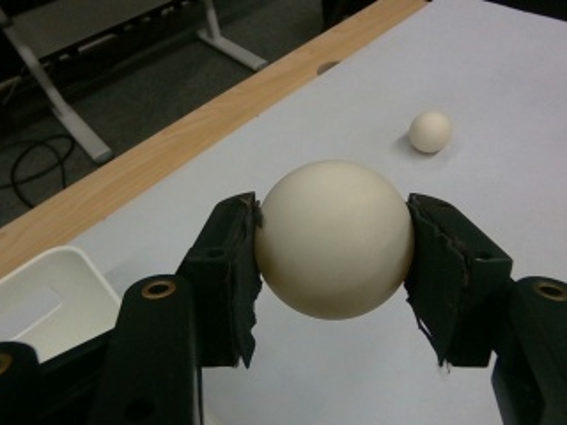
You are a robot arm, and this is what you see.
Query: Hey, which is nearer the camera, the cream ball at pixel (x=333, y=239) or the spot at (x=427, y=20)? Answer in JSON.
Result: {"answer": "cream ball at pixel (x=333, y=239)"}
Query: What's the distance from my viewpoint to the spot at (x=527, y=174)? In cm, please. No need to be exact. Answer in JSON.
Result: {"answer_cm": 35}
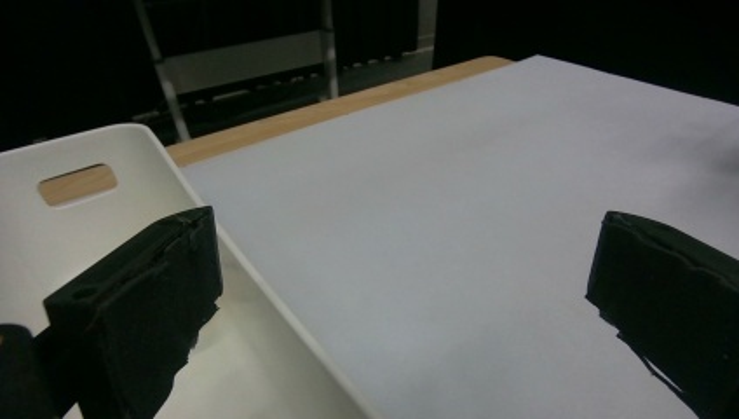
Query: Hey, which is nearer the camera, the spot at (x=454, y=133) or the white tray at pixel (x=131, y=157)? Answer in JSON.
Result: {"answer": "white tray at pixel (x=131, y=157)"}
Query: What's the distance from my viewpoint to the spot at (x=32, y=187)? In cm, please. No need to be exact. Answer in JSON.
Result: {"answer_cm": 23}
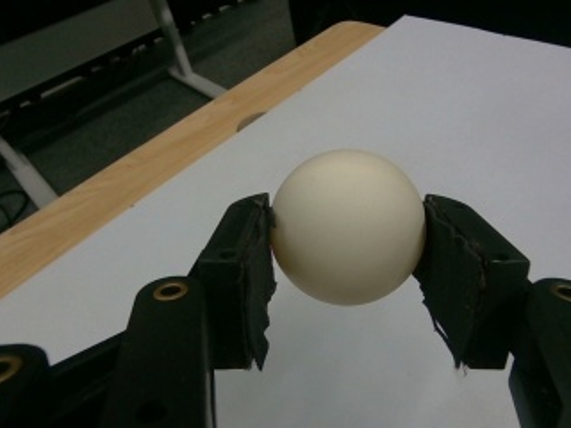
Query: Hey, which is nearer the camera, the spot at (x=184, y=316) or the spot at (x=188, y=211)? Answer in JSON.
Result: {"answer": "spot at (x=184, y=316)"}
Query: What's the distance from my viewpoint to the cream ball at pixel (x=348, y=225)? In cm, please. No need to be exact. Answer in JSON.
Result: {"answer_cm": 8}
